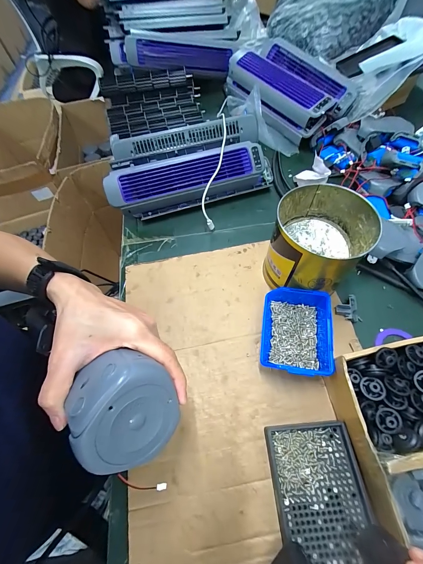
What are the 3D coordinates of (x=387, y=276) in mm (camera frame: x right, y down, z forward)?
(275, -9, 381)

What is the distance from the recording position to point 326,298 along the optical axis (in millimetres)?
327

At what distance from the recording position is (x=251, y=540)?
0.251m

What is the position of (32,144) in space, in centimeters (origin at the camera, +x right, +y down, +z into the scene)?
(-85.7, -65.8, 116.7)

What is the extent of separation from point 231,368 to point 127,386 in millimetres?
181

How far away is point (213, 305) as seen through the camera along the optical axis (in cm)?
37.7

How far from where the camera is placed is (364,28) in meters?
0.590

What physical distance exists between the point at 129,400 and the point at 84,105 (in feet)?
4.262

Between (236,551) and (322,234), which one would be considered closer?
(236,551)

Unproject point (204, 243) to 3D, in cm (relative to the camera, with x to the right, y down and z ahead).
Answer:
(-1.3, -7.0, 44.4)

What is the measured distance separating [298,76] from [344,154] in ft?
0.724

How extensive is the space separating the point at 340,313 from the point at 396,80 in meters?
0.504

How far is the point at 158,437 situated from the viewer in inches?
7.79

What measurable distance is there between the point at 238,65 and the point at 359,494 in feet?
2.500

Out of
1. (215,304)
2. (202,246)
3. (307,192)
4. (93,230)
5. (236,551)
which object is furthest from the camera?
(93,230)

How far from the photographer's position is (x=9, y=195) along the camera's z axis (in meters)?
0.930

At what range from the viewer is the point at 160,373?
19.6cm

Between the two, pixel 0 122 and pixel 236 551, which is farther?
pixel 0 122

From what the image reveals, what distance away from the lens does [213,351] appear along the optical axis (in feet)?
1.123

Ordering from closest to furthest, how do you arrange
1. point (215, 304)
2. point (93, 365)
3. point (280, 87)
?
point (93, 365), point (215, 304), point (280, 87)

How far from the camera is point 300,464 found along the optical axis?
0.877ft

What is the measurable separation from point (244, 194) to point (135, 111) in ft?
1.186

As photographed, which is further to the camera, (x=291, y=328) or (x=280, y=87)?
(x=280, y=87)
